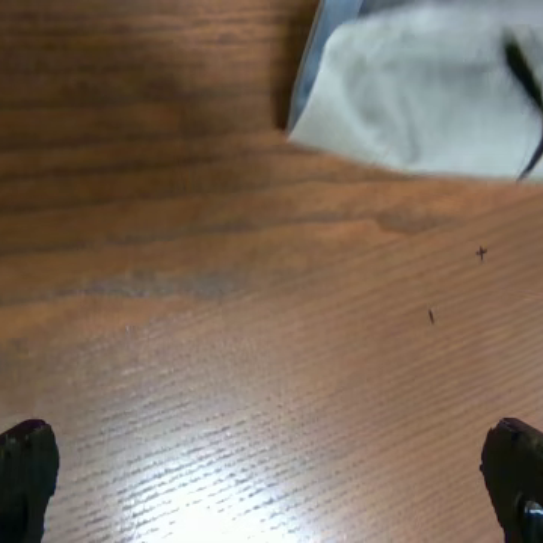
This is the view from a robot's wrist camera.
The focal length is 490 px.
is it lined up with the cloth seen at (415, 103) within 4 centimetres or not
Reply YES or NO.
NO

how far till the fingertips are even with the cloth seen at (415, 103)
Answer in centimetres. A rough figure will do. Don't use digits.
Fourteen centimetres

